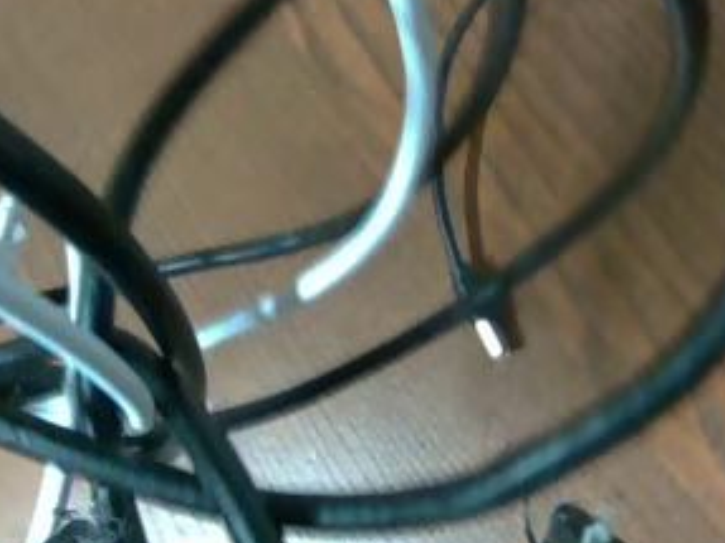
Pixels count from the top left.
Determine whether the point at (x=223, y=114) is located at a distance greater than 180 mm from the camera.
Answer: Yes
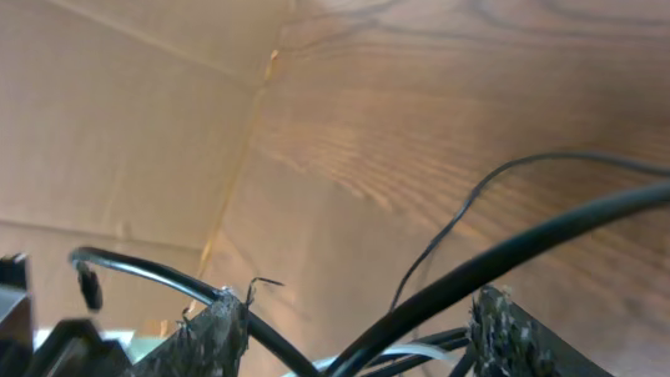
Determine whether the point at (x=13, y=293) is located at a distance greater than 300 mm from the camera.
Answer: No
